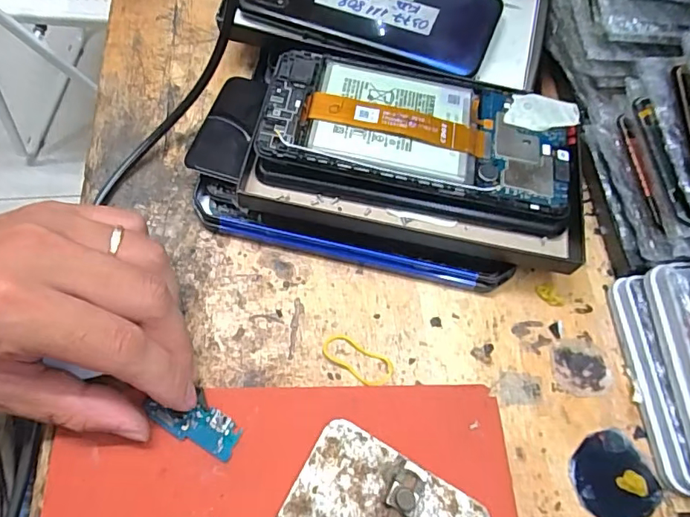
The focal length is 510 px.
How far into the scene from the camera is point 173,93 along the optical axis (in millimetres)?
312

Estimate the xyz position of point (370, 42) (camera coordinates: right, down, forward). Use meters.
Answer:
(0.015, -0.128, 0.299)

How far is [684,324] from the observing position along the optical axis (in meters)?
0.238

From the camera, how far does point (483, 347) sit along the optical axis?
0.875 ft

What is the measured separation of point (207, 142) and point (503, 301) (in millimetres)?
184

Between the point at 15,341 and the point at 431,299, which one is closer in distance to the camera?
the point at 15,341

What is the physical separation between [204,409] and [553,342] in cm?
17.5

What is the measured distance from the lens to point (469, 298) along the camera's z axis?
0.276 m

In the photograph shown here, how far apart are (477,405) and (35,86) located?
1.283 meters

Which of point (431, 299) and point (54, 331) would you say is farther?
point (431, 299)

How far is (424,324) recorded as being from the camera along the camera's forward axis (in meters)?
0.269

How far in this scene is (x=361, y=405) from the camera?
0.243 metres

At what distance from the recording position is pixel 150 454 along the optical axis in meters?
0.227

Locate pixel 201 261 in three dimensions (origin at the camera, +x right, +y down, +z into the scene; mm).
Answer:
(-78, 1, 272)

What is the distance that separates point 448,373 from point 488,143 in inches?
4.68

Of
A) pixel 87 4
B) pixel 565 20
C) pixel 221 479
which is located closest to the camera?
pixel 221 479

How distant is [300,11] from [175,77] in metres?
0.090

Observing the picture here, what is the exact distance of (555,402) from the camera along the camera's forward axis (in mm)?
259

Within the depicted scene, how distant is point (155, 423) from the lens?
230 mm

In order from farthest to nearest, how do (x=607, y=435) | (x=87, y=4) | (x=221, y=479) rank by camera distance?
(x=87, y=4) → (x=607, y=435) → (x=221, y=479)

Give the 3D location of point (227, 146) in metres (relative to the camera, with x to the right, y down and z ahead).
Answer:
(-0.068, -0.064, 0.285)

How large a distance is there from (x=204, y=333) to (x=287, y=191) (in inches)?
3.36

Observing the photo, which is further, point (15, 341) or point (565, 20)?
point (565, 20)
